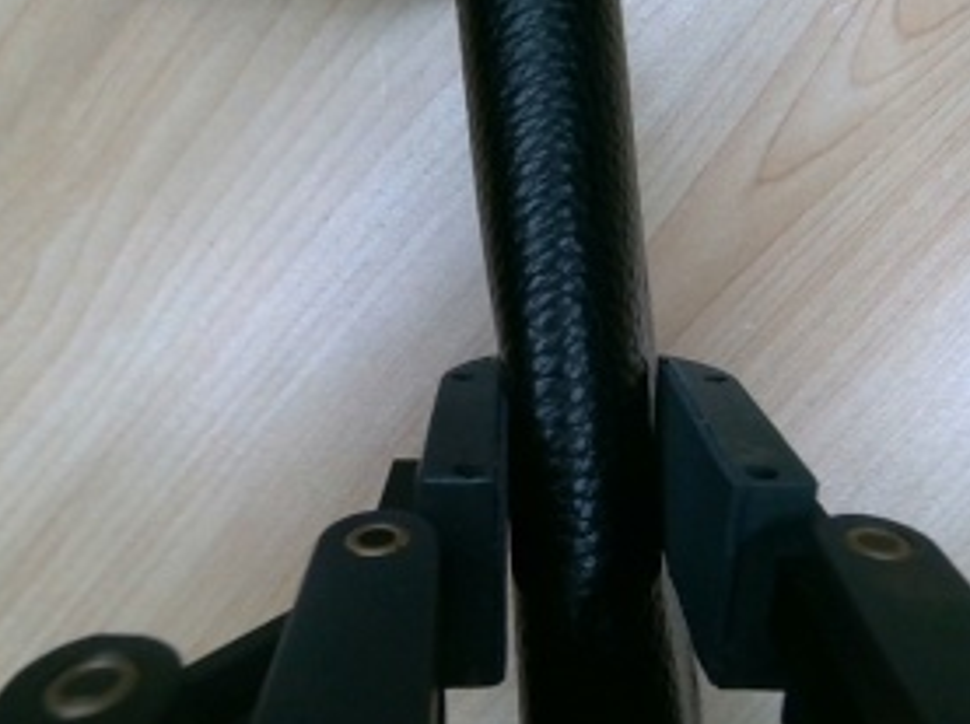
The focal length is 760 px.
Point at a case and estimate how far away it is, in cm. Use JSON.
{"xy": [548, 169], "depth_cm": 9.6}
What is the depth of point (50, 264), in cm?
20.1
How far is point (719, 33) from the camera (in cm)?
17.9
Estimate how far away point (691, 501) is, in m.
0.085
